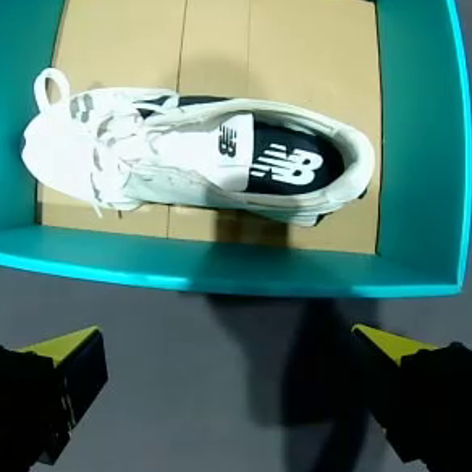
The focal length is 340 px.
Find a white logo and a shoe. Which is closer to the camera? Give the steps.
White logo: at (293, 168), depth ≈ 27.4 cm
Shoe: at (120, 149), depth ≈ 23.2 cm
Compare the depths: 23.2 < 27.4
Closer to the camera: shoe
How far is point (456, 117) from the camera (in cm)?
20.0
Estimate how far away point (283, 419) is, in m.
0.33
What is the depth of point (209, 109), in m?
0.22
